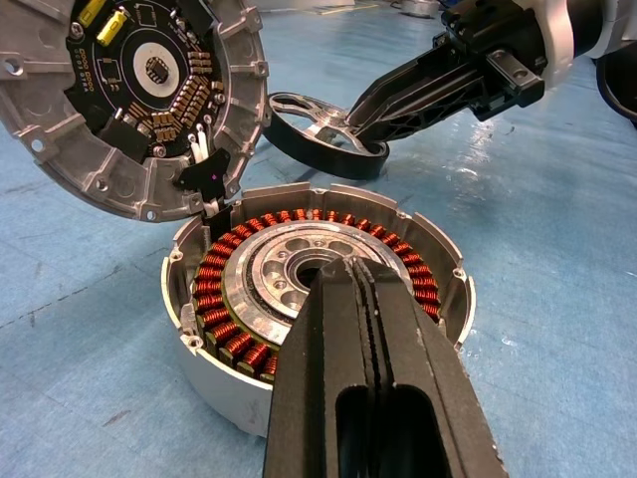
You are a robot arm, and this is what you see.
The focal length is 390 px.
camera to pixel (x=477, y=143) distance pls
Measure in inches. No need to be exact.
roughly 12 inches

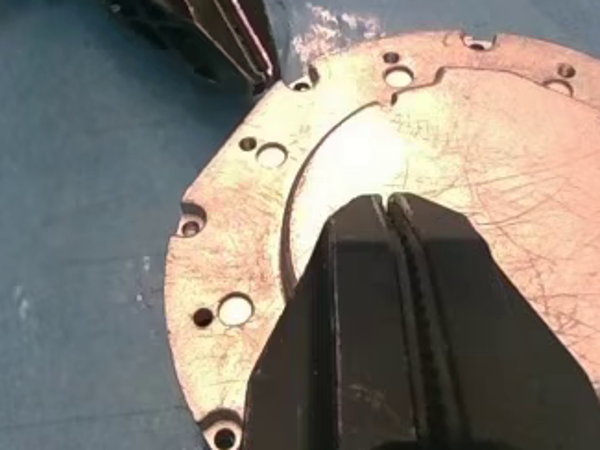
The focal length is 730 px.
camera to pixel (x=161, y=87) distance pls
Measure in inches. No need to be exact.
roughly 7 inches

